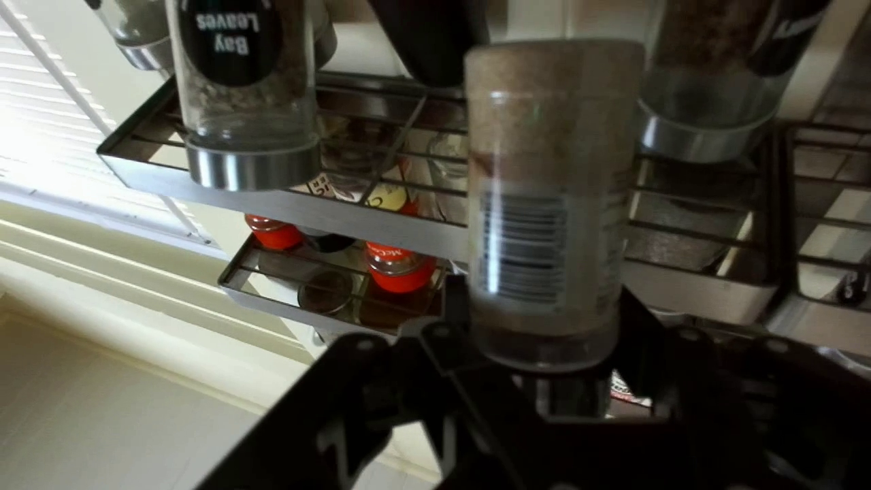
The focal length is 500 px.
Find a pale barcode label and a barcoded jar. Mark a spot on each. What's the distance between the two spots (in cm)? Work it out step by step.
Pale barcode label: pixel (521, 257), depth ≈ 12.1 cm
Barcoded jar: pixel (552, 89), depth ≈ 10.5 cm
Gap across the image ≈ 3.6 cm
Depth gap = 12.1 - 10.5 = 1.6 cm
Distance = sqrt(gap across the image^2 + depth gap^2) = sqrt(3.6^2 + 1.6^2) = 3.9 cm
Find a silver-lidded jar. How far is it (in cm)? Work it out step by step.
Location: (243, 50)
Edge pixels: (179, 95), (314, 95)
Apparent size = 314 - 179 = 135 px
True size ≈ 4.2 cm
Depth = focal length * true size / apparent size = 500 * 4.2 / 135 = 15.6 cm
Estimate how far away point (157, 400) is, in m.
1.489
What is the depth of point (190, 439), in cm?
141.4
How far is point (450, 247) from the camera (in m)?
0.204
